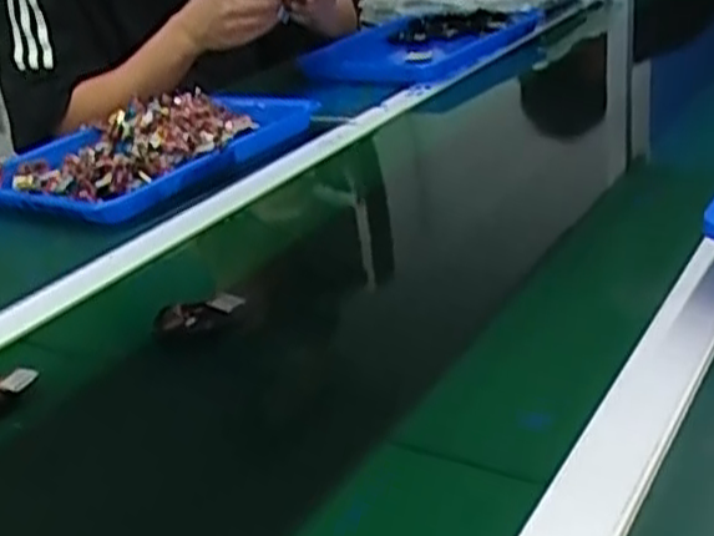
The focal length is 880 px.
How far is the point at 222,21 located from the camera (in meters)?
1.076

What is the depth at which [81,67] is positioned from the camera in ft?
3.969

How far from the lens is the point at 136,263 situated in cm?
73.9

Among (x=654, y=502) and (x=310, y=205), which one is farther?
(x=310, y=205)

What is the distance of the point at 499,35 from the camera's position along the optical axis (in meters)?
1.245

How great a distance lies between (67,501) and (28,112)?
0.590 metres

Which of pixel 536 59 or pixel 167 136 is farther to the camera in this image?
pixel 536 59

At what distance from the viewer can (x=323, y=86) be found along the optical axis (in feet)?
3.797

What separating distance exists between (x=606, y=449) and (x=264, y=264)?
0.981 meters

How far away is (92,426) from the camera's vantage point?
0.730 m

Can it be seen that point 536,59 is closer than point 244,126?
No

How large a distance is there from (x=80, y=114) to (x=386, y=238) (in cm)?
149.9

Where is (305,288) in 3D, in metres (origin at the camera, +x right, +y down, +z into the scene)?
(-0.082, 0.033, 1.421)

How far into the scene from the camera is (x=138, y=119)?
3.192 ft

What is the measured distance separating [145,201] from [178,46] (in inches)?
13.89

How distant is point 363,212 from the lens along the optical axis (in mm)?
2413

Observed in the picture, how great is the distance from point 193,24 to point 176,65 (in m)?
0.063

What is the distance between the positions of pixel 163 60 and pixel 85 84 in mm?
113

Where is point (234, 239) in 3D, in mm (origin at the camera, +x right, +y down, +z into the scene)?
(-182, -42, 1322)

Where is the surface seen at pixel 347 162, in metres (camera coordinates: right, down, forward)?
(-0.013, -0.138, 1.160)

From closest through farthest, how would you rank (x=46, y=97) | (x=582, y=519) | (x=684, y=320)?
(x=582, y=519), (x=684, y=320), (x=46, y=97)

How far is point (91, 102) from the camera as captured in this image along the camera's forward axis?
1.131 m

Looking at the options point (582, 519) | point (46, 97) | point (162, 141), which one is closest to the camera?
point (582, 519)
